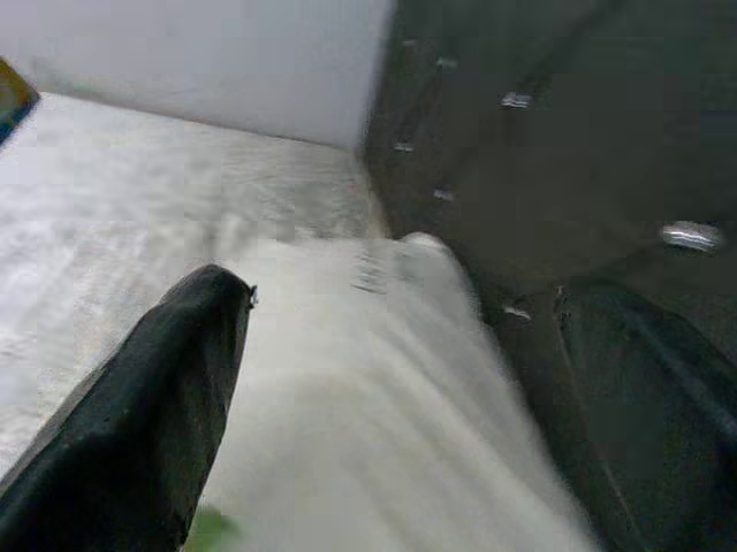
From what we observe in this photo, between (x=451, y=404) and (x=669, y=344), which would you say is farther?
(x=451, y=404)

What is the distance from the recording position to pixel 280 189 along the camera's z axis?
102.4 cm

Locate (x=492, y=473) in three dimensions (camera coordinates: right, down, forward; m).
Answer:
(0.083, 0.135, 0.317)

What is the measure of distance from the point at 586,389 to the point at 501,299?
0.441 m

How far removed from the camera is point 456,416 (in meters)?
0.348

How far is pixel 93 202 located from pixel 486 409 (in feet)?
2.445

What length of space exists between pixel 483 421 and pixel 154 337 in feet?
1.065

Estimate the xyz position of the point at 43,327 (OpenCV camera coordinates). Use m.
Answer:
(-0.381, 0.064, 0.553)

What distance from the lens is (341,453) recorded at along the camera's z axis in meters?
0.311

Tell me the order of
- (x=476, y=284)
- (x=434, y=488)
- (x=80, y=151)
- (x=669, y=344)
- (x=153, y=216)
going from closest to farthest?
1. (x=669, y=344)
2. (x=434, y=488)
3. (x=476, y=284)
4. (x=153, y=216)
5. (x=80, y=151)

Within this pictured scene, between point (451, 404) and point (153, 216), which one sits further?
point (153, 216)

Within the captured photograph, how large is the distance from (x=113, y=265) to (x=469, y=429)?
1.863 ft

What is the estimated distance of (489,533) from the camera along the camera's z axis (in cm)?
28.5

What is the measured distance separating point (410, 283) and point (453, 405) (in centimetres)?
17.5

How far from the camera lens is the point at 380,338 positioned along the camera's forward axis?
0.403m

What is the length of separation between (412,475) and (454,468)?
30mm

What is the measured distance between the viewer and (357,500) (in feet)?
0.943

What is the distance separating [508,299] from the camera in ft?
1.670

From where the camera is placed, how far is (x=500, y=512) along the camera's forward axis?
0.297 m

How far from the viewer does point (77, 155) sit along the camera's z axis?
3.051 ft

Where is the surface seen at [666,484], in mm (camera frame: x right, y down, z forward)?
(44, 31, 70)

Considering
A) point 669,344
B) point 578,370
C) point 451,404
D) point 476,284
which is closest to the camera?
point 669,344

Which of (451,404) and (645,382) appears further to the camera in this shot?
(451,404)
